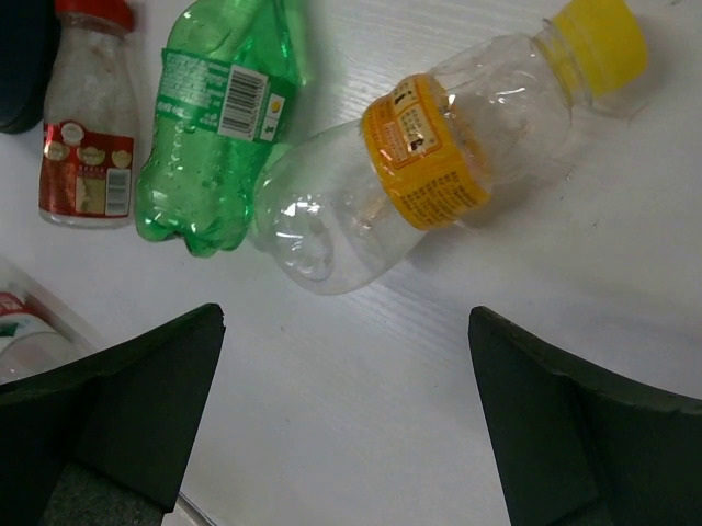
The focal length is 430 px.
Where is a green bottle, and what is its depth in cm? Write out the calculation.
Position in the image: (230, 77)
Edges: (155, 111), (279, 135)
Span in the image = √((279 − 155)² + (135 − 111)²) = 126 px
Real span ≈ 5.9 cm
Distance = focal length × real span / span in the image = 430 × 5.9 / 126 = 20.1 cm
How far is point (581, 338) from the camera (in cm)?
18.0
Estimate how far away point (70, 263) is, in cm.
38.0
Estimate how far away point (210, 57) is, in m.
0.188
